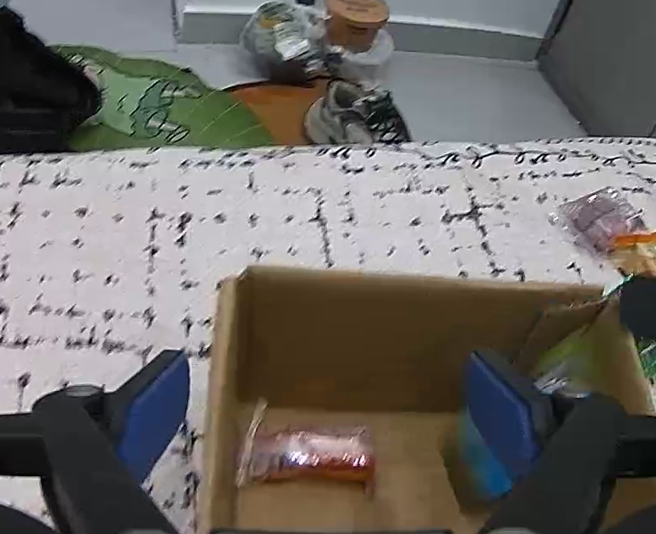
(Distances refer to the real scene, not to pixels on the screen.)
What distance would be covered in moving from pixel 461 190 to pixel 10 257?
28.1cm

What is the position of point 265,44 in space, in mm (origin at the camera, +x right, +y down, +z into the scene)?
(-123, -434, 1177)

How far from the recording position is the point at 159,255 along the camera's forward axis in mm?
340

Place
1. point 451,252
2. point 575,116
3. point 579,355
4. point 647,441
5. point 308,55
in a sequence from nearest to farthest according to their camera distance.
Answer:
1. point 647,441
2. point 579,355
3. point 451,252
4. point 308,55
5. point 575,116

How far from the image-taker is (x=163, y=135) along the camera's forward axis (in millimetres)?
1085

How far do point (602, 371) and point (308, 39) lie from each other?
109.0cm

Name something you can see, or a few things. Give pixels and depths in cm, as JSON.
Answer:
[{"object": "box", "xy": [395, 323], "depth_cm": 24.8}, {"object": "bedspread", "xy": [40, 256], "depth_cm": 31.9}, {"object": "red packet", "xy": [305, 454], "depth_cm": 25.8}]

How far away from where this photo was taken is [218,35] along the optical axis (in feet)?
4.291

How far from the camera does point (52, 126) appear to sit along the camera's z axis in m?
0.911

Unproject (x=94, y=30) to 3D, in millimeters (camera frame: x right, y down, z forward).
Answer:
(-527, -520, 1271)

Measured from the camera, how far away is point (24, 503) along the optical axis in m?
0.235

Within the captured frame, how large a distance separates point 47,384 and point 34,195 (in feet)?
0.409

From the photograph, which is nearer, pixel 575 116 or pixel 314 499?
pixel 314 499

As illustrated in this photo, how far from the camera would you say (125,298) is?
31.7 centimetres

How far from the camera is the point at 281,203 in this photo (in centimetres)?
37.8

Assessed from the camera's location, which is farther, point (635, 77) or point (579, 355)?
point (635, 77)

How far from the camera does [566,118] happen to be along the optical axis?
1.424 metres

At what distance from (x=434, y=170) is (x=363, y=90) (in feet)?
2.373
